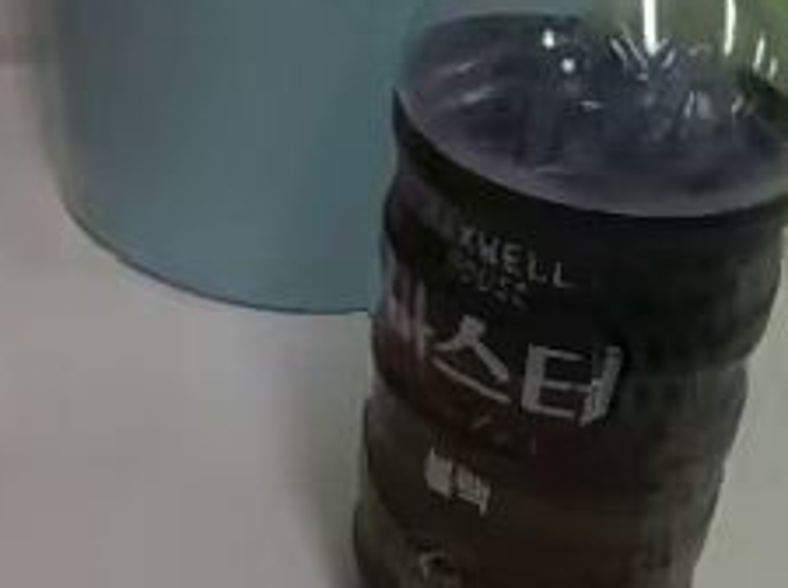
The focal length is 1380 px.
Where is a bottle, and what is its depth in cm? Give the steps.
Pixel: (604, 145)
Edges: (395, 183), (782, 221)
Span in pixels = sqrt((782 - 395)**2 + (221 - 183)**2) = 389 px
Physical span ~ 6.1 cm
Depth = focal length * physical span / span in pixels = 1380 * 6.1 / 389 = 21.6 cm
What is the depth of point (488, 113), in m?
0.20
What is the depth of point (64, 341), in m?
0.35
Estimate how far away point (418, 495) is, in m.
0.24
